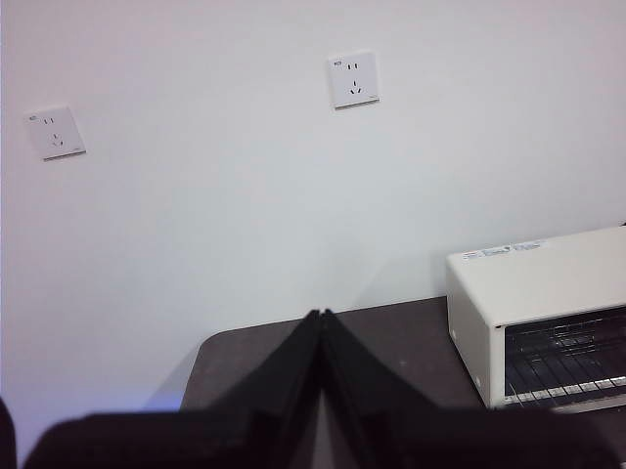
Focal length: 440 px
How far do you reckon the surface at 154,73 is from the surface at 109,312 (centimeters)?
approx. 53.6 centimeters
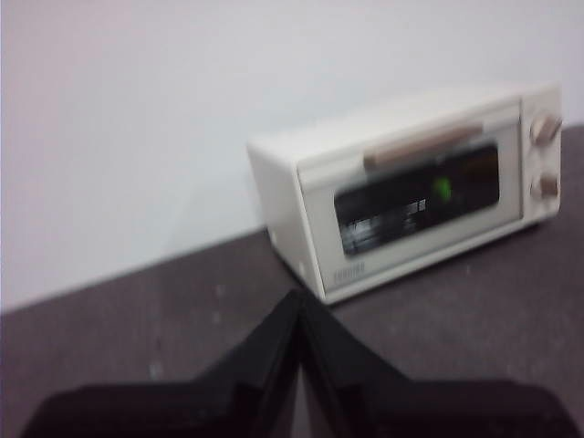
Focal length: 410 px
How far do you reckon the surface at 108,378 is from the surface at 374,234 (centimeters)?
approx. 35.4 centimeters
